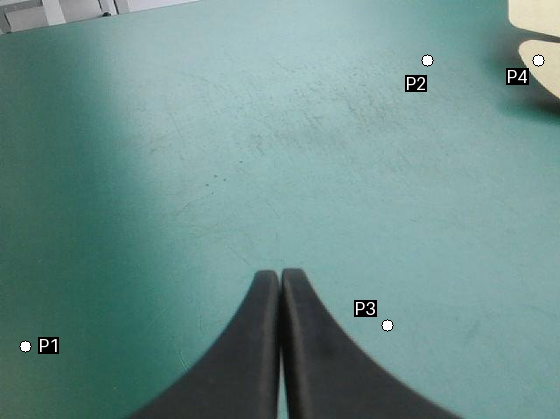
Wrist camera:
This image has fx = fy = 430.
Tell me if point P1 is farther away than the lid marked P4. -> no
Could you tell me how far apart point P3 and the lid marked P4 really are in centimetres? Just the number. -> 32.5
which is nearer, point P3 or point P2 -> point P3
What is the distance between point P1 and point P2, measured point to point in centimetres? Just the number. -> 51.4
